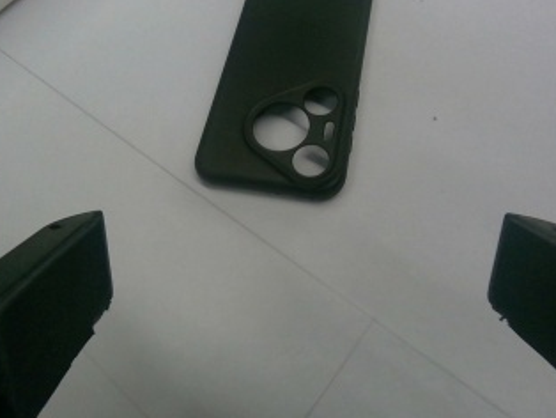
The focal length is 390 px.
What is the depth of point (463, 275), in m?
0.170
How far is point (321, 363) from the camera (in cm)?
16.4
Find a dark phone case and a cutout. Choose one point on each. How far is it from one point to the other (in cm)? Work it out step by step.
Dark phone case: at (298, 41), depth ≈ 22.2 cm
Cutout: at (312, 156), depth ≈ 19.7 cm
Offset in the image plane ≈ 7.0 cm
Depth offset = 22.2 - 19.7 = 2.5 cm
Distance = sqrt(offset in the image plane^2 + depth offset^2) = sqrt(7.0^2 + 2.5^2) = 7.4 cm
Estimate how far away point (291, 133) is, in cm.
20.9
